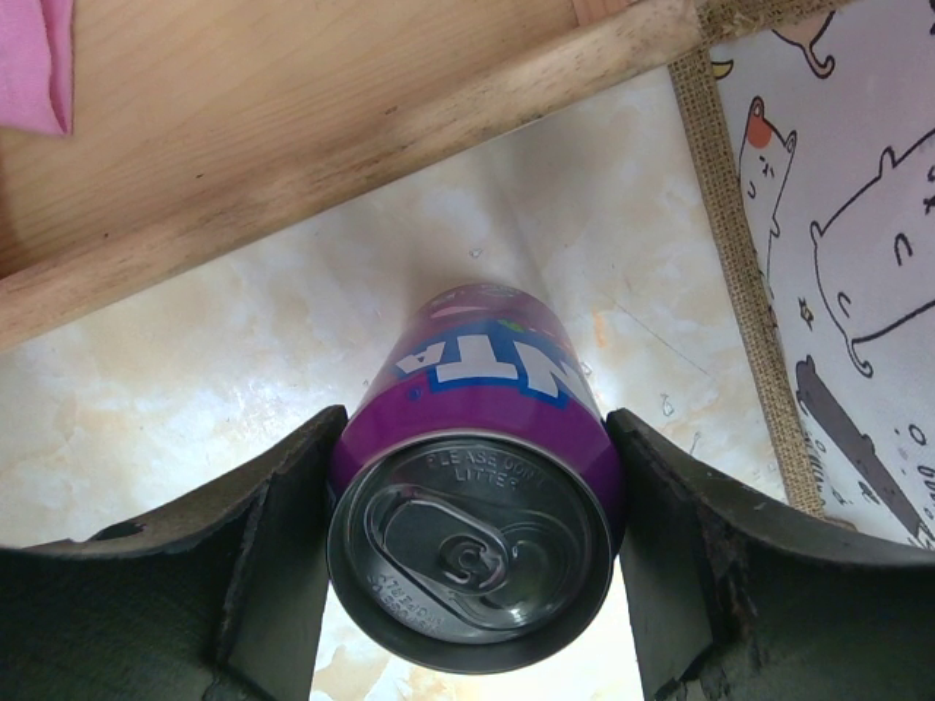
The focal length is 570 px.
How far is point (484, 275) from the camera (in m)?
0.208
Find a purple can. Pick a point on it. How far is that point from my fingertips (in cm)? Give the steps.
Where the fingertips would meet: at (478, 424), depth ≈ 14.9 cm
Purple can: at (475, 475), depth ≈ 10.3 cm
Forward = object depth - fingertip depth = 10.3 - 14.9 = -4.6 cm
Right of the fingertips ≈ -0.1 cm
Down from the fingertips ≈ 0.3 cm
Straight-line distance = sqrt(forward^2 + right^2 + down^2) = sqrt((-4.6)^2 + (-0.1)^2 + 0.3^2) = 4.6 cm
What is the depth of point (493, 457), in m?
0.102
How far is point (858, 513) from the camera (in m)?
0.221
